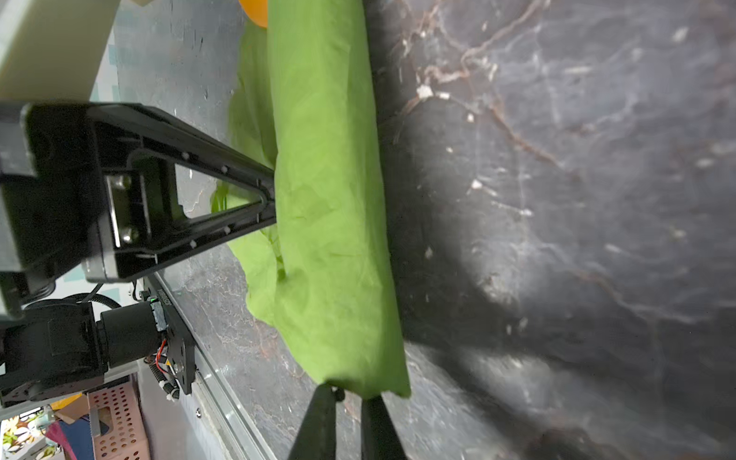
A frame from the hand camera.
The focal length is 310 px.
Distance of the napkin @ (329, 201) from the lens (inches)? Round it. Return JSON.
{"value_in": 4}
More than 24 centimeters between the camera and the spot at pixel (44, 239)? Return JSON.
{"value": false}
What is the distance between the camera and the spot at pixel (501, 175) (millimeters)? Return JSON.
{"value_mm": 86}
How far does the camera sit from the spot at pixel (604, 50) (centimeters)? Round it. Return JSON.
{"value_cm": 7}
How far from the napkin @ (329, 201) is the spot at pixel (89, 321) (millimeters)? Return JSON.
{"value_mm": 361}
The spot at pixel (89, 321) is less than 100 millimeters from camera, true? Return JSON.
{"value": false}
